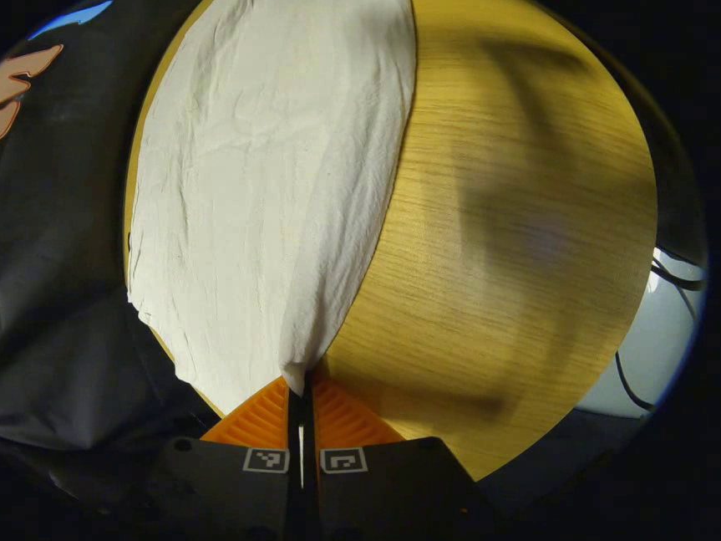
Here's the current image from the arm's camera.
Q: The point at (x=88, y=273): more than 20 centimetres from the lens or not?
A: Yep.
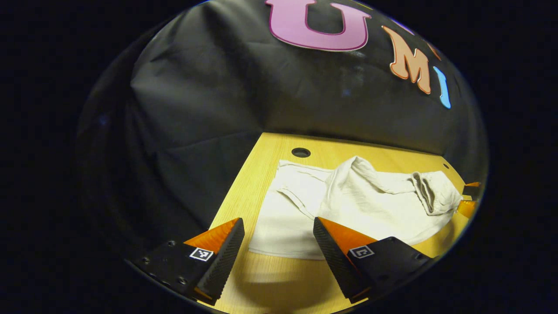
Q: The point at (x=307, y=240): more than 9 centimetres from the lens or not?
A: Yep.
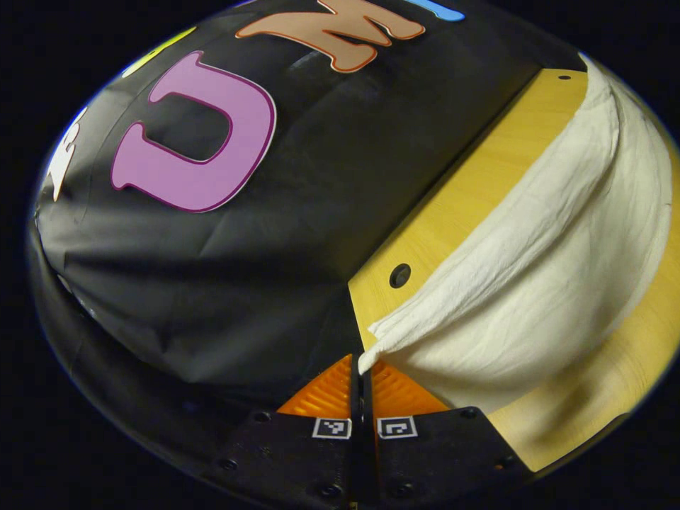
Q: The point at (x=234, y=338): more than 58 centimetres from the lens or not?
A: Nope.
